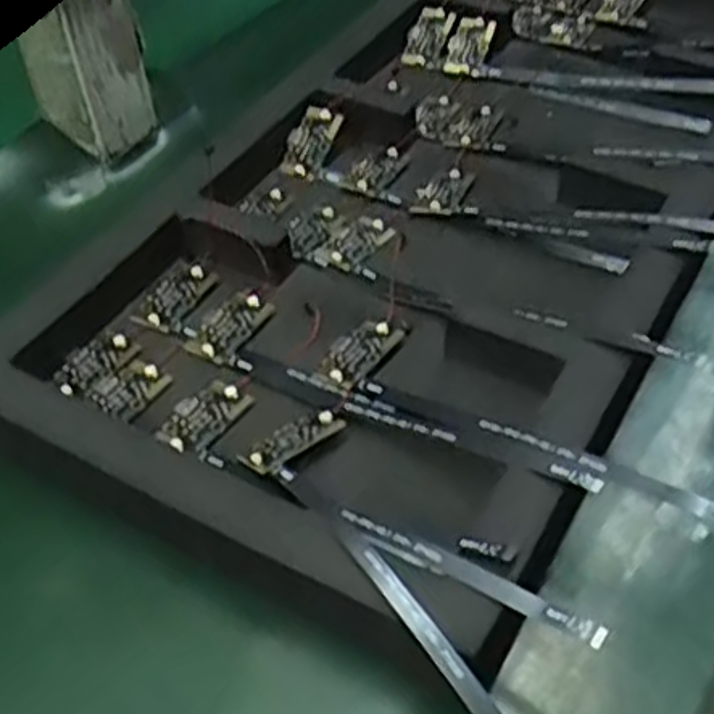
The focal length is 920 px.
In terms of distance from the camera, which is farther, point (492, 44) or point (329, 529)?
point (492, 44)

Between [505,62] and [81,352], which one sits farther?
[505,62]

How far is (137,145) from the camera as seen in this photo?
47.3cm

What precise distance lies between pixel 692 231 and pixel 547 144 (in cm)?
10.6

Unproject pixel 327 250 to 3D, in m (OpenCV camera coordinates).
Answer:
(-0.013, -0.047, 0.410)

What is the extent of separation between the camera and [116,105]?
45.3 cm

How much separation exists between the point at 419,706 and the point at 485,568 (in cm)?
4.5

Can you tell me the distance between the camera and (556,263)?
1.333ft

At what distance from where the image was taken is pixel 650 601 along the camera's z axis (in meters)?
0.30

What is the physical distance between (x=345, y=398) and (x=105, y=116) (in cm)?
20.5

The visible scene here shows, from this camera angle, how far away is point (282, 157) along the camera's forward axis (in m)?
0.46

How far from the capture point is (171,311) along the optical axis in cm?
38.7

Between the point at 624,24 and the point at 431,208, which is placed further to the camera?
the point at 624,24

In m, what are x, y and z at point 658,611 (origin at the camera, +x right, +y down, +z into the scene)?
(0.099, 0.083, 0.296)

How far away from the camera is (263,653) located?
283 millimetres

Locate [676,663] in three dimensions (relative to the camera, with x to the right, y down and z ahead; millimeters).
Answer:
(101, 97, 285)

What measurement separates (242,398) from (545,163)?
19.7 centimetres

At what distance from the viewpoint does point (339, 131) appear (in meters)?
0.45

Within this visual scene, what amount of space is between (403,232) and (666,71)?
172 mm

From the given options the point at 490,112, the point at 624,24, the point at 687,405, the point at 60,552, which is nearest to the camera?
the point at 60,552

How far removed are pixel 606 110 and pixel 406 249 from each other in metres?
0.15

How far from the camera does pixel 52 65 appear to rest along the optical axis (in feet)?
1.41

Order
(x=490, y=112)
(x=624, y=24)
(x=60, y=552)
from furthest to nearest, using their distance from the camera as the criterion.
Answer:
1. (x=624, y=24)
2. (x=490, y=112)
3. (x=60, y=552)
